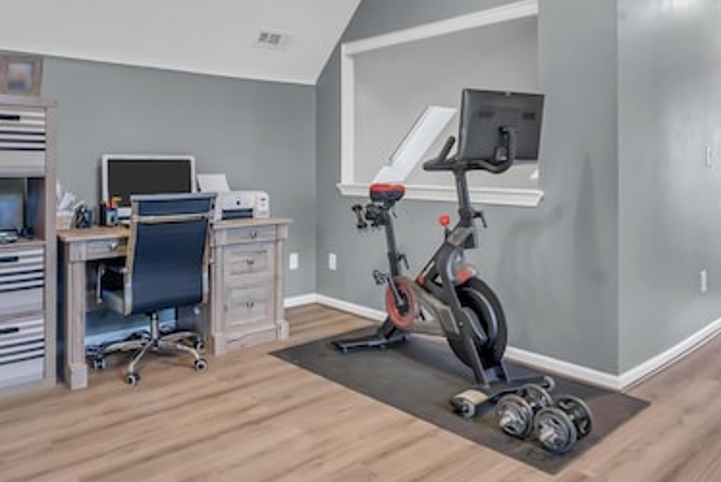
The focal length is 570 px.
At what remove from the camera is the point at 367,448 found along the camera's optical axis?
248cm

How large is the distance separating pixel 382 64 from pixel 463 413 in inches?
121

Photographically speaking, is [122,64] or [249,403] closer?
[249,403]

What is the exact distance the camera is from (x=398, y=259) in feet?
11.2

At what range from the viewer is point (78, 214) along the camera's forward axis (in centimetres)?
342

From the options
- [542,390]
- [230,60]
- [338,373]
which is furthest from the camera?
[230,60]

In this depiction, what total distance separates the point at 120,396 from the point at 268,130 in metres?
2.31

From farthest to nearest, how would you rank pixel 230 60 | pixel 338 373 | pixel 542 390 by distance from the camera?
pixel 230 60 → pixel 338 373 → pixel 542 390

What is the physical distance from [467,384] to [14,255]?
2.41 meters

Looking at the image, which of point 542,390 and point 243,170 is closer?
point 542,390

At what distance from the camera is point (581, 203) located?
311 cm

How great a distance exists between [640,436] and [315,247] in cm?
292

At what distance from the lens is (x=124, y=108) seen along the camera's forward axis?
372 centimetres

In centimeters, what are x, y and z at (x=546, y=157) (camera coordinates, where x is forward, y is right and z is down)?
(322, 104, -48)

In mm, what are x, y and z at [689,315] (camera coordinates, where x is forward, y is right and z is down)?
(3712, 2048, 443)

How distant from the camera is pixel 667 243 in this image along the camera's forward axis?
11.2 ft

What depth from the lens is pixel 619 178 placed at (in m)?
2.95

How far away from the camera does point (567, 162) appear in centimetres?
314

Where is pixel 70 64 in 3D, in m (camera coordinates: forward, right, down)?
(3.47, -1.83, -1.11)

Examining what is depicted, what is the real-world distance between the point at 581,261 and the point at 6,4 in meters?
3.46

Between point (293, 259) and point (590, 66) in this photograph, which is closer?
point (590, 66)

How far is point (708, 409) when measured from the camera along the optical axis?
285cm

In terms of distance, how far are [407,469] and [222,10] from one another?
3020 millimetres
